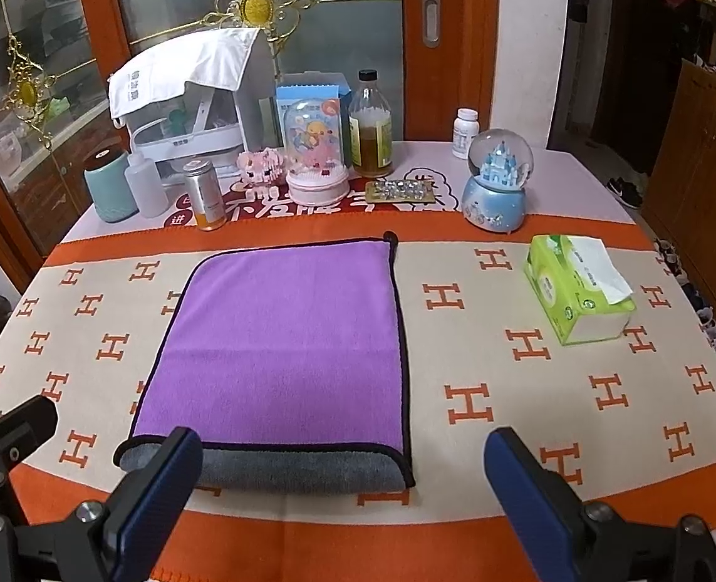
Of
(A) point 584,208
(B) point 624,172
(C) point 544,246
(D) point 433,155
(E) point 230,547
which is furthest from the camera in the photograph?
(B) point 624,172

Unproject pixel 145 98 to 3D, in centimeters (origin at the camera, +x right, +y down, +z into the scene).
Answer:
(-38.3, -36.4, 56.1)

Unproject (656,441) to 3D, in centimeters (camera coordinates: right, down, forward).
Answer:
(33.9, 15.8, 30.8)

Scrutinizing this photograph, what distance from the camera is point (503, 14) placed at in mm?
600

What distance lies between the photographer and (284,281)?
1.614ft

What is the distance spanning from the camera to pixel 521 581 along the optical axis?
0.23 metres

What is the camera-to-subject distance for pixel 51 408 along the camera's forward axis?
0.380 ft

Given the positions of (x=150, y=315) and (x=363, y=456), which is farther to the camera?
(x=150, y=315)

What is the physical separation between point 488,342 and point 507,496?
338 millimetres

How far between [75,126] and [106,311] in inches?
28.98

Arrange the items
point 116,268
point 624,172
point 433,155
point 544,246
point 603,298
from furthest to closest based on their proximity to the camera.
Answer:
point 624,172 > point 433,155 > point 116,268 > point 544,246 > point 603,298

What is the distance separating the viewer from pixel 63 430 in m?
0.34

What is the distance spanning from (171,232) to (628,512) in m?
0.76

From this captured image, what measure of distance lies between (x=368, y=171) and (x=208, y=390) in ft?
1.57

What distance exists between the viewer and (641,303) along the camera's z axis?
45.1cm

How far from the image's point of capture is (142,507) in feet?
0.23

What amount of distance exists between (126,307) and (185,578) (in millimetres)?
381

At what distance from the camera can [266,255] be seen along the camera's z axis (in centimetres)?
52.9

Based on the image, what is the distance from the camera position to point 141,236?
0.61 m

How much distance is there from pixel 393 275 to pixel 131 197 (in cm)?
53.5

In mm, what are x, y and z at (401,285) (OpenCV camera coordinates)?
(55, -7, 486)

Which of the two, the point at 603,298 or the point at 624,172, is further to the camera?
the point at 624,172

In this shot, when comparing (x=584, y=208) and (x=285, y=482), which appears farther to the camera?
(x=584, y=208)
